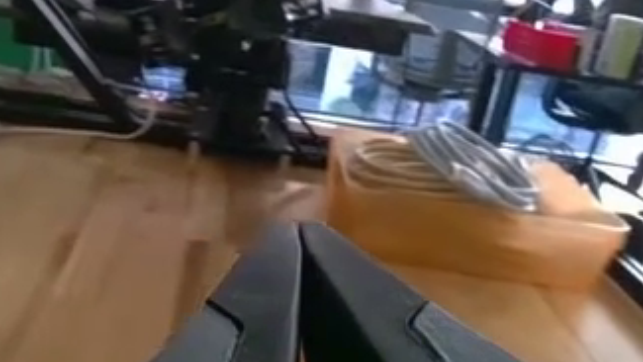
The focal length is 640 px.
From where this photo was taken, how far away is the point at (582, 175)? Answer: 11.3 feet
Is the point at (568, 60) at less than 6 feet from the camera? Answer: No
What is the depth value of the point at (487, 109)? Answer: 9.1 feet
